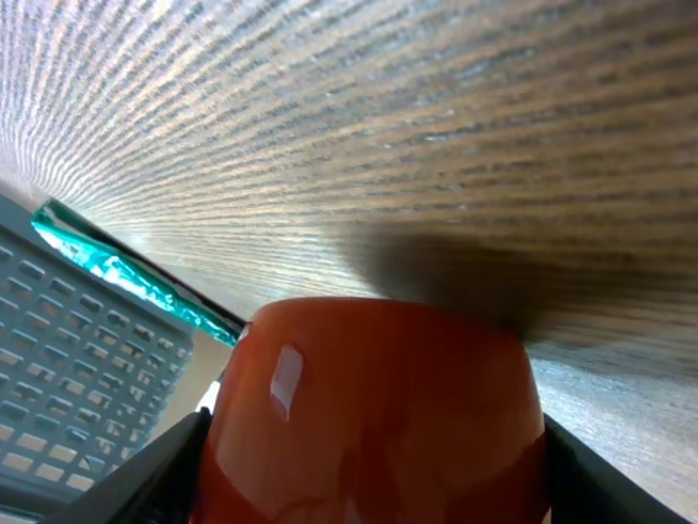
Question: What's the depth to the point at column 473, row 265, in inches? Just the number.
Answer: 2.8

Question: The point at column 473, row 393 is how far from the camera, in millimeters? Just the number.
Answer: 70

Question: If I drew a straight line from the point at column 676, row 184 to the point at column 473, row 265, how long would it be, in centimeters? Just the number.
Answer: 3.5

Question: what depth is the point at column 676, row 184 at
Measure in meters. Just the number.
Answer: 0.038

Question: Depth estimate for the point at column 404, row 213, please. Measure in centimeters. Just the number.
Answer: 6.8

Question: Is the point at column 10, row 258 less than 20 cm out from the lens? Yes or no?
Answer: No

